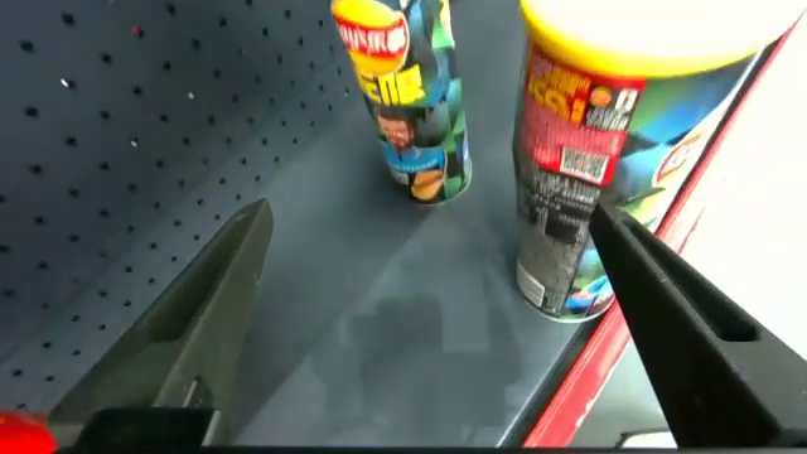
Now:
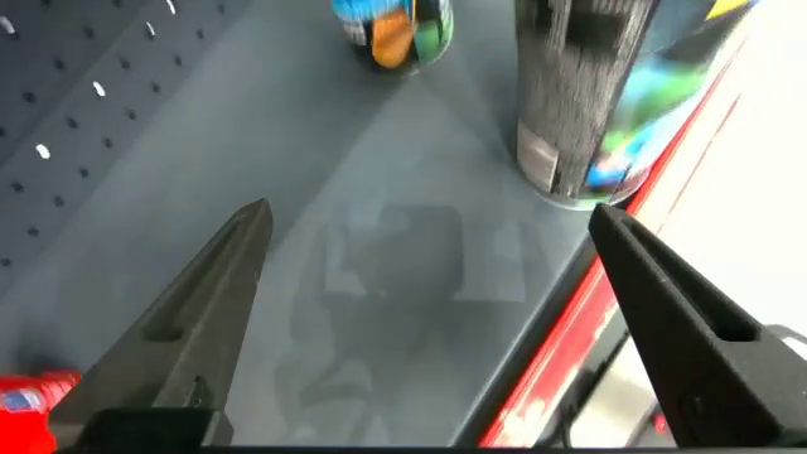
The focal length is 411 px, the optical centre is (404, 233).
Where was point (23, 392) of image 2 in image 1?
hidden
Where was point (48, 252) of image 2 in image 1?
[131, 318]
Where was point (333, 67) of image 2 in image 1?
[379, 194]
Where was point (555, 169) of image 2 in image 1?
[543, 294]
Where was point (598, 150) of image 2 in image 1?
[571, 287]
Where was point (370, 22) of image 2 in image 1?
[413, 172]
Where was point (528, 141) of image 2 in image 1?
[525, 273]
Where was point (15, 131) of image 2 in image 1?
[137, 225]
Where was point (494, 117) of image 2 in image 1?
[501, 247]
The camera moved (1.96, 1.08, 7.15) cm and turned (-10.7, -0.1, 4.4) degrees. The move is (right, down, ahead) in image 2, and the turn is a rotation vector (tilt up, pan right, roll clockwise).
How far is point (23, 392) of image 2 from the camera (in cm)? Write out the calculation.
Match in image 1: hidden, so can't triangulate
Estimated depth ≈ 20.1 cm
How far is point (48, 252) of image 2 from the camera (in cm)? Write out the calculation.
Match in image 1: (131, 318)
Lens distortion: small
Corrected for the turn = (131, 318) rotated by (10.7, 0.1, -4.4) degrees = (143, 260)
Parallax in x = 143 − 48 = 95 px
Pixels from centre = 143 − 404 = -261 px
Depth = (focal length × move right − pixels from centre × move ahead) / parallax = (411 × 1.96 − (-261) × 7.15) / 95 = (805.56 − (-1866.15)) / 95 = 2671.71 / 95 = 28.1 cm
